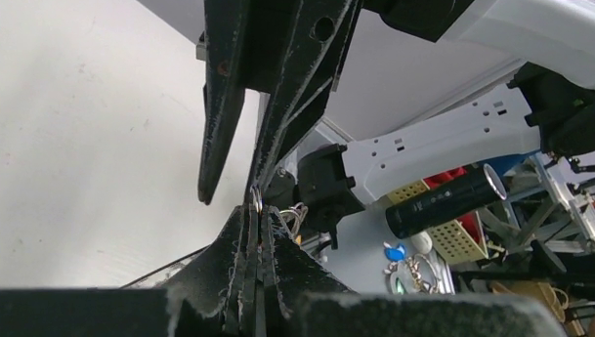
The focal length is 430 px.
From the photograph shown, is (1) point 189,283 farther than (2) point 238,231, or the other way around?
(2) point 238,231

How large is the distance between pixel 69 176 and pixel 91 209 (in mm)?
38

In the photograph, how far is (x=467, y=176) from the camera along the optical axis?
0.776 metres

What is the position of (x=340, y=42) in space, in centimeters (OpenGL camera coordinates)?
(1.9, 5.8, -19.6)

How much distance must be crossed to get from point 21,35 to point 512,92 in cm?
50.8

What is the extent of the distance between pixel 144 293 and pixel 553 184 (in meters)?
3.166

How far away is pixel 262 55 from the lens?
19.0 centimetres

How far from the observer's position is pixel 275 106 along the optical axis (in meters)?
0.173

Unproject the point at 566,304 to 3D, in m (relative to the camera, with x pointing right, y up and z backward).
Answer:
(2.007, -1.018, -3.328)

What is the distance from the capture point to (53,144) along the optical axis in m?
0.395

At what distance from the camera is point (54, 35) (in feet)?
1.482

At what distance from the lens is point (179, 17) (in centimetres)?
65.4

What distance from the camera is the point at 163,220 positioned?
45.3 centimetres

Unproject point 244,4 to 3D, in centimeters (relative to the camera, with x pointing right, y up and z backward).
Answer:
(-2.1, 6.6, -16.8)

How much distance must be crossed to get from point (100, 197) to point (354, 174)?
0.276m

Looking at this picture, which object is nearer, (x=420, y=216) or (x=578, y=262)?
(x=420, y=216)

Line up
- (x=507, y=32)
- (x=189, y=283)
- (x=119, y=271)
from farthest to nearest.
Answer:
(x=119, y=271) → (x=507, y=32) → (x=189, y=283)

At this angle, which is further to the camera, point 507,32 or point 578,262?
point 578,262

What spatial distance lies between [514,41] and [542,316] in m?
0.361

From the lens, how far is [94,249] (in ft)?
1.246

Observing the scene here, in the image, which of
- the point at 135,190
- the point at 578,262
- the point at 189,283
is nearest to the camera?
the point at 189,283

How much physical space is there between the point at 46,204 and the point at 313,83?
29.6 cm

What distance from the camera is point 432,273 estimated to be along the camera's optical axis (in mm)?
887
